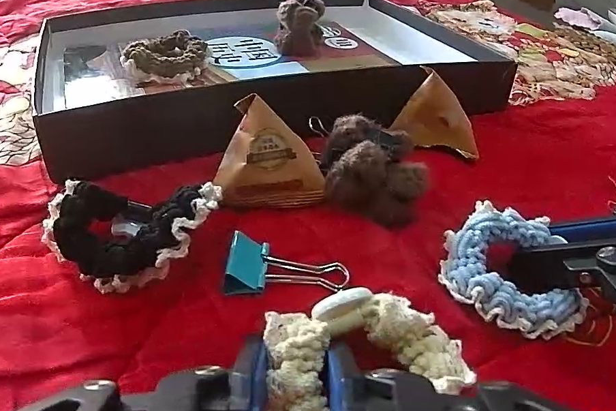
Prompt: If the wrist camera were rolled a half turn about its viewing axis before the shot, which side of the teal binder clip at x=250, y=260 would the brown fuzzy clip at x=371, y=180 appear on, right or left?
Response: left

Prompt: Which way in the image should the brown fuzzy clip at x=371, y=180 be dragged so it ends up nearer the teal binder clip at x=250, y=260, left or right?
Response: left

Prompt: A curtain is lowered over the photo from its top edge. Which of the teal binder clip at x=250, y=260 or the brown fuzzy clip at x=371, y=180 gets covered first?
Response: the brown fuzzy clip

